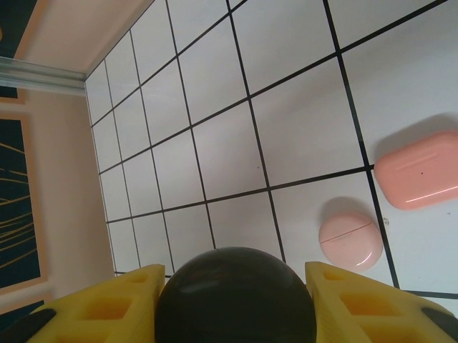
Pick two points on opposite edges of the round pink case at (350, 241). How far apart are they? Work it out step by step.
Real size ≈ 4.7 cm
Edges: (321, 249), (380, 234)
Apparent size = √((380 − 321)² + (249 − 234)²) = 61 px
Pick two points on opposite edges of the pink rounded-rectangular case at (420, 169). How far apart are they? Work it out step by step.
Real size ≈ 4.4 cm
Edges: (413, 143), (430, 205)
Apparent size = √((430 − 413)² + (205 − 143)²) = 64 px
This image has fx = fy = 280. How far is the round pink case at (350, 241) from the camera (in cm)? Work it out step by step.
Distance from the camera = focal length × real size ÷ apparent size = 280 × 4.7 ÷ 61 = 21.6 cm
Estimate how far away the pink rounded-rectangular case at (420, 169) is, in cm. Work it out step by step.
Distance from the camera = focal length × real size ÷ apparent size = 280 × 4.4 ÷ 64 = 19.2 cm
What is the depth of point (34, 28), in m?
0.468
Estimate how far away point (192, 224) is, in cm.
38.4
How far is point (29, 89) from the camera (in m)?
0.576
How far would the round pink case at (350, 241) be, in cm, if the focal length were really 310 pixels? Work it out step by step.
Distance from the camera = focal length × real size ÷ apparent size = 310 × 4.7 ÷ 61 = 23.9 cm
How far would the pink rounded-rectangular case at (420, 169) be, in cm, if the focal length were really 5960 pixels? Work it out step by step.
Distance from the camera = focal length × real size ÷ apparent size = 5960 × 4.4 ÷ 64 = 409.8 cm
